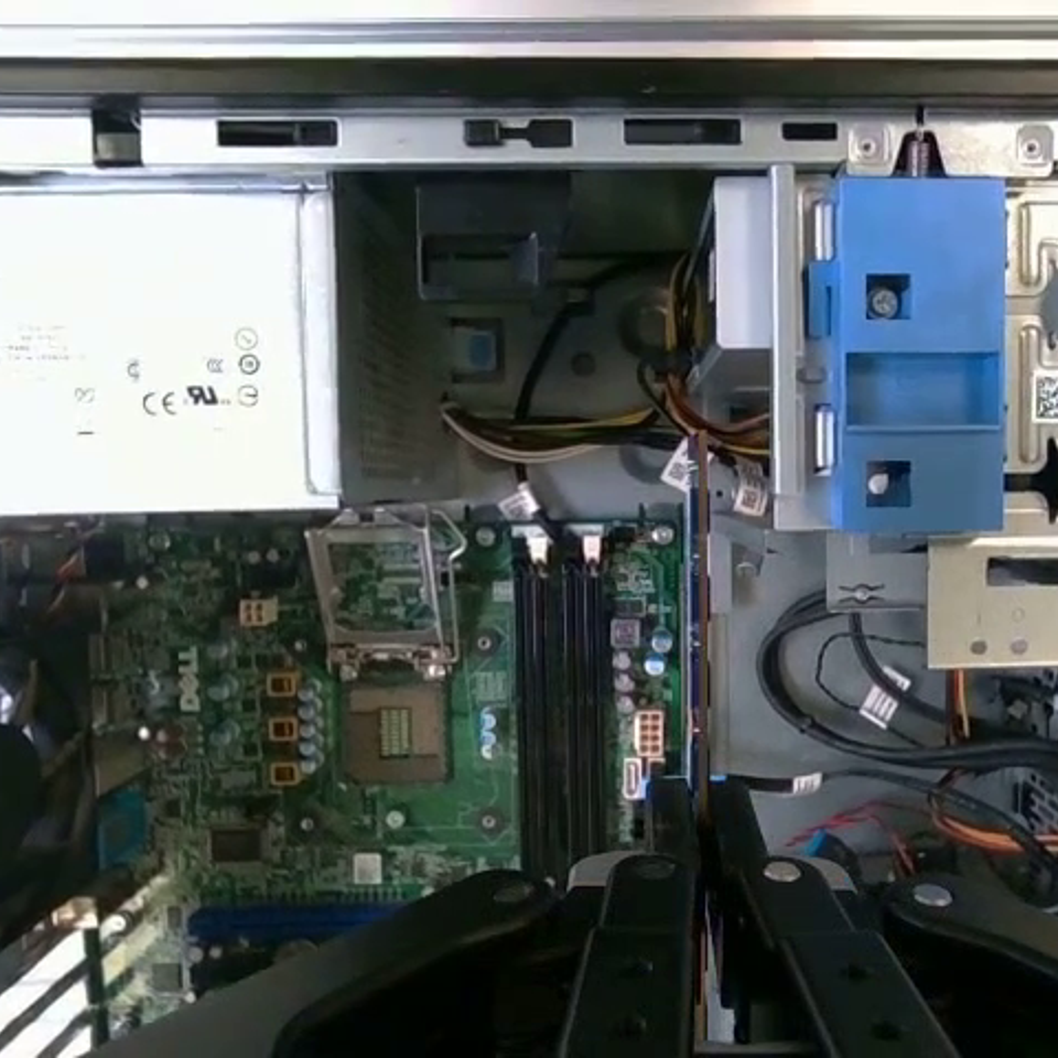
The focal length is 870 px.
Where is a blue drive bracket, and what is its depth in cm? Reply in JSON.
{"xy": [909, 296], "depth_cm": 20.1}
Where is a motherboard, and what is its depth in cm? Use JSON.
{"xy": [384, 710], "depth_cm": 35.5}
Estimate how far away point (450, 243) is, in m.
0.210
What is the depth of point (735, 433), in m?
0.327
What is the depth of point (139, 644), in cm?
35.3
